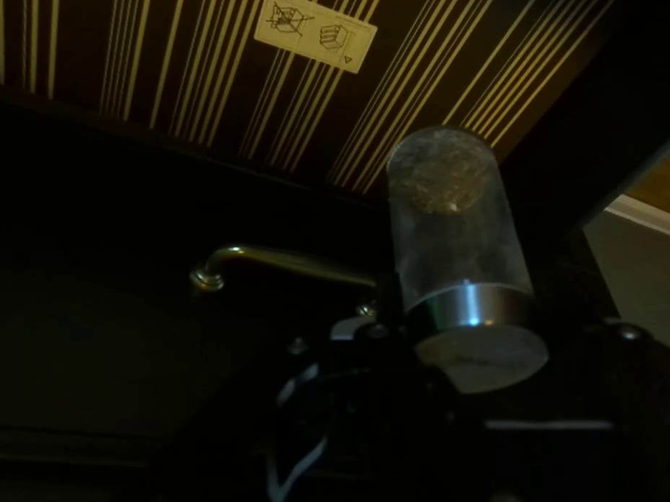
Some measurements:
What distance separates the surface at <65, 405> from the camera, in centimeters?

22.5 centimeters

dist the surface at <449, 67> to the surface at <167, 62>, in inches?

10.3 inches

